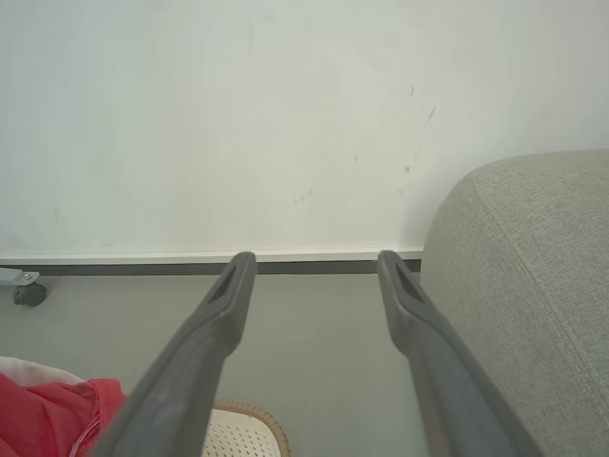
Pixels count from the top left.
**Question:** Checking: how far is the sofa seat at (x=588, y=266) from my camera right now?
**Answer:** I'd estimate 20.9cm.

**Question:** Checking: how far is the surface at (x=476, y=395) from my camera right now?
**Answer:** I'd estimate 5.6cm.

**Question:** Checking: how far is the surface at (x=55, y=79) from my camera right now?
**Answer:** I'd estimate 55.3cm.

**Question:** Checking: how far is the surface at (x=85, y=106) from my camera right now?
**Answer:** I'd estimate 57.4cm.

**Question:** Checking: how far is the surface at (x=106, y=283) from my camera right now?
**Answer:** I'd estimate 80.3cm.

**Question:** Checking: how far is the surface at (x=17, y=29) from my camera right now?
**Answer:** I'd estimate 51.4cm.

